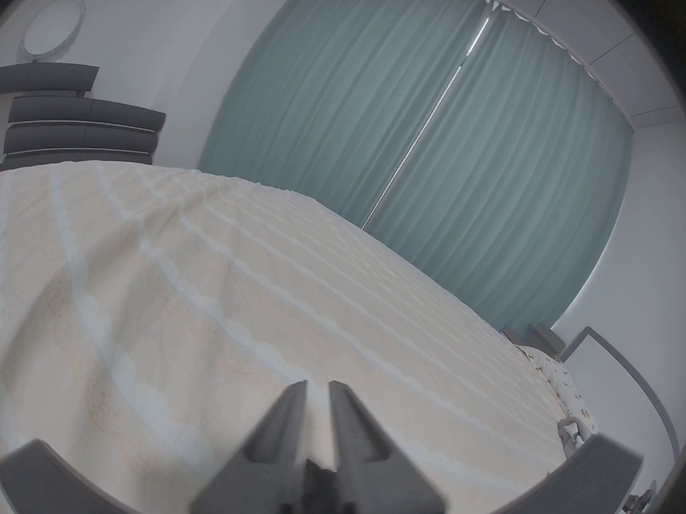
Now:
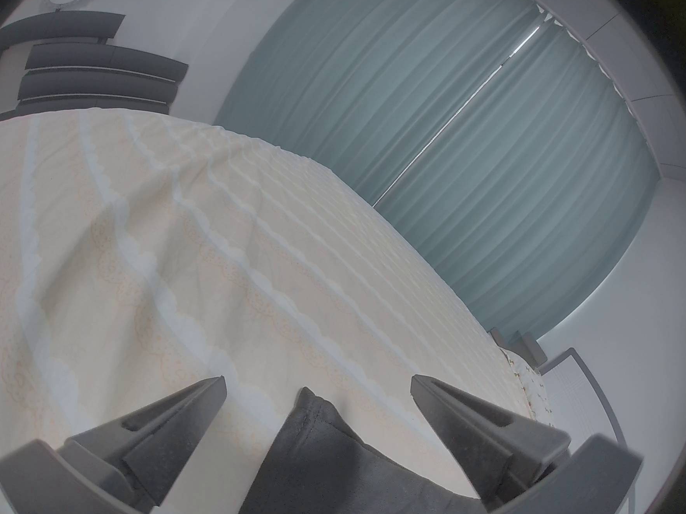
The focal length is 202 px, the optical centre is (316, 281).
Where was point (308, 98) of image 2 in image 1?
[284, 132]
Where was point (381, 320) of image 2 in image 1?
[387, 350]
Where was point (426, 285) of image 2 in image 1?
[430, 299]
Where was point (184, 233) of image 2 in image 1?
[147, 288]
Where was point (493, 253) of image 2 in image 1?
[490, 251]
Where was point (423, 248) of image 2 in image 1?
[420, 260]
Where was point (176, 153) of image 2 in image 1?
[147, 200]
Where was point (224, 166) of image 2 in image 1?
[199, 209]
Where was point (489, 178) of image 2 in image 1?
[472, 178]
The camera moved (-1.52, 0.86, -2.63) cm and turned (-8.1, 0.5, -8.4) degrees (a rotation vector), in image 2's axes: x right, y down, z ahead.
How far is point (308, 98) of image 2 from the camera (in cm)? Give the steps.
Match in image 1: (284, 132)
Lens distortion: too large to triangulate
Estimated depth: about 117.8 cm
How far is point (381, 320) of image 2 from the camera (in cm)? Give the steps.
Match in image 1: (387, 350)
Lens distortion: small
With the camera's turn undone = (387, 350) rotated by (8.1, -0.5, 8.4) degrees = (374, 328)
Disparity in y = 328 - 320 = 8 px, too small to triangulate
Estimated depth: about 25.7 cm
